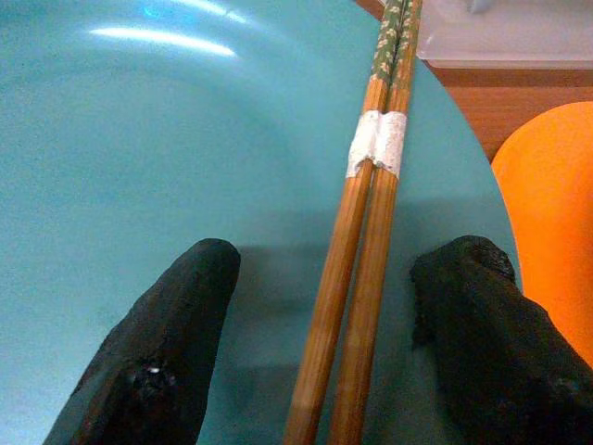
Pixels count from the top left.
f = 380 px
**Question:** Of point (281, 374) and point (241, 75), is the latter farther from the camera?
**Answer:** yes

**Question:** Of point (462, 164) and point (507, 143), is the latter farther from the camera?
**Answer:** yes

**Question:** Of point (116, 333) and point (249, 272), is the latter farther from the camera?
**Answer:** yes

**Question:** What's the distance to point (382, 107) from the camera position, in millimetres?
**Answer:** Depth: 113 mm.

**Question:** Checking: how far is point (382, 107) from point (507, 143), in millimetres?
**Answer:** I'd say 65 mm.

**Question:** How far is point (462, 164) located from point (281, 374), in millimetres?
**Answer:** I get 82 mm.

